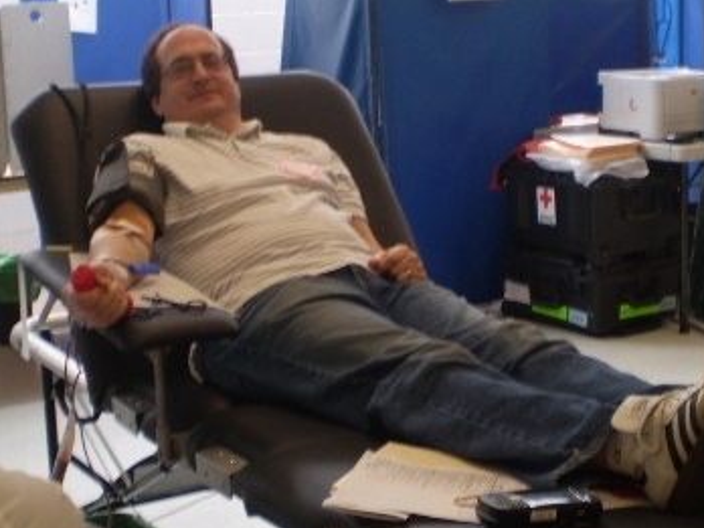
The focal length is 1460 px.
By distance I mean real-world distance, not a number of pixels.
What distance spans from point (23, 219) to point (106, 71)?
864 mm

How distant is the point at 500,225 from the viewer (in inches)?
185

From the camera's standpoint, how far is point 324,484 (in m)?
1.87

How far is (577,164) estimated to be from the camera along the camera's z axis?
427 cm

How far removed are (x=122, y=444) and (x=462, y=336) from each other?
1.41 metres

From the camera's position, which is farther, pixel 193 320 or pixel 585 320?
pixel 585 320

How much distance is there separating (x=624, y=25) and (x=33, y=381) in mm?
2358

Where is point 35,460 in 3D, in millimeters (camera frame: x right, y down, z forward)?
(-735, 455, 3415)

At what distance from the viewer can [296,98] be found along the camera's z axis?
298 cm

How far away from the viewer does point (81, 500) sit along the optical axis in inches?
124

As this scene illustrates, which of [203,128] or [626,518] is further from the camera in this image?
[203,128]

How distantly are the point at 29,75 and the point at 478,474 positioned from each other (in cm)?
247

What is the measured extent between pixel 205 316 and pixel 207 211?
62cm

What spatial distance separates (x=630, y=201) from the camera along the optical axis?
4336 millimetres

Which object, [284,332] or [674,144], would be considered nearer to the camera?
[284,332]

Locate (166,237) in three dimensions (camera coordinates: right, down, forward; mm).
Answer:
(-338, -48, 2682)

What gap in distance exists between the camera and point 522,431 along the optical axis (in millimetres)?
1920

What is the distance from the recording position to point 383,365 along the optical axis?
213 cm

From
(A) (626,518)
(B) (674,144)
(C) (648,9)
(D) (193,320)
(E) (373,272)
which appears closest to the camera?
(A) (626,518)

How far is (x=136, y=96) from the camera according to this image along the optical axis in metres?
2.87

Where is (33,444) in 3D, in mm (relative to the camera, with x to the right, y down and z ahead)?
(-764, 432, 3527)

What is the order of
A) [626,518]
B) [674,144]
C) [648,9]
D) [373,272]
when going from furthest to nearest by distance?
[648,9]
[674,144]
[373,272]
[626,518]

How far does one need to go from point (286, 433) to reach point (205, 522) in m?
0.98
